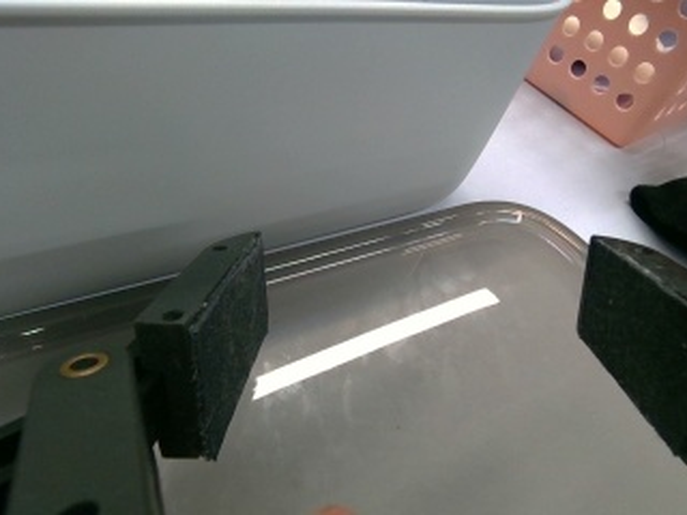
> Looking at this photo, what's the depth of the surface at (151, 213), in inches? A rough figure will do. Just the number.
4
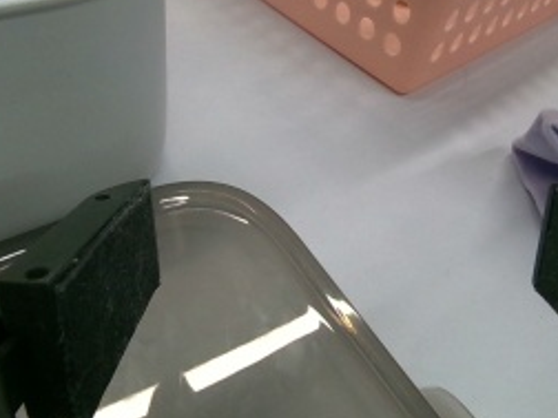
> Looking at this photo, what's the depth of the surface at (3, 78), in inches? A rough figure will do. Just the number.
4
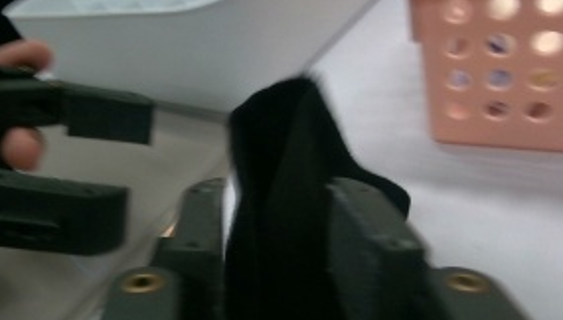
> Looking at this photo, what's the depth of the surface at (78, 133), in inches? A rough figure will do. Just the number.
8
